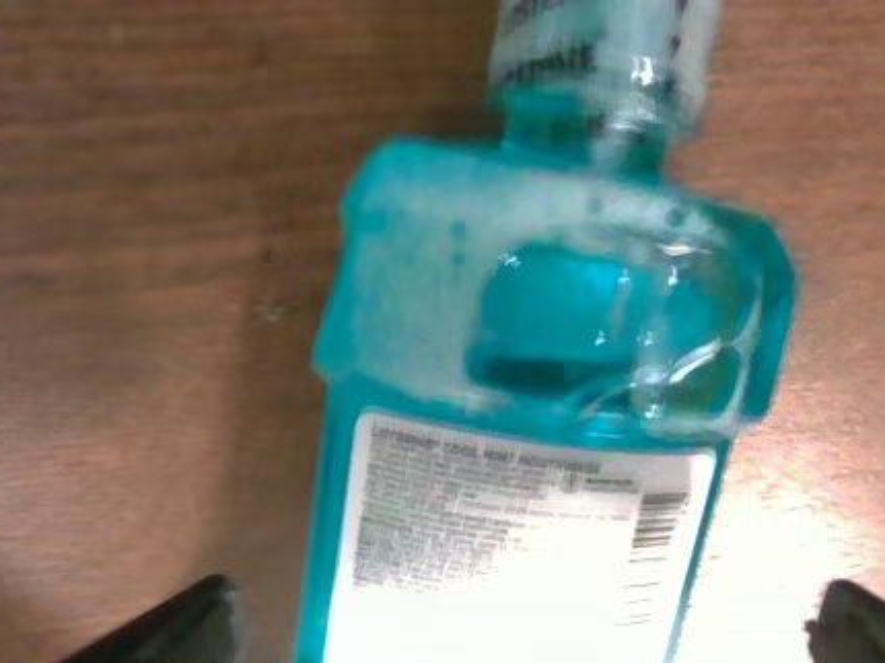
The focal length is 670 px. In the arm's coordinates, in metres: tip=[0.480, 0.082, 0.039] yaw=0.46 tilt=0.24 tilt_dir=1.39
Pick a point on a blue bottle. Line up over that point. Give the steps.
Blue bottle: pixel (552, 338)
Where the gripper would land: (519, 597)
Offset right in the picture ≈ 0.005 m
Offset up in the picture ≈ 0.039 m
Picture right, in the arm's axes = (cos(yaw), sin(yaw)) = (cos(0.46), sin(0.46)) = (0.896, 0.444)
Picture up, in the arm's axes = (-sin(yaw), cos(yaw)) = (-0.444, 0.896)
Move = offset right * picture right + offset up * picture up = 0.005 * (0.896, 0.444) + 0.039 * (-0.444, 0.896) = (-0.013, 0.037) m
New position = tip + move = (0.480, 0.082) + (-0.013, 0.037) = (0.467, 0.119) m
Distance to move = sqrt((-0.013)^2 + 0.037^2) = 0.039 m
Lined up before moving (within 0.02 m)? 0.039 >= 0.02, so no
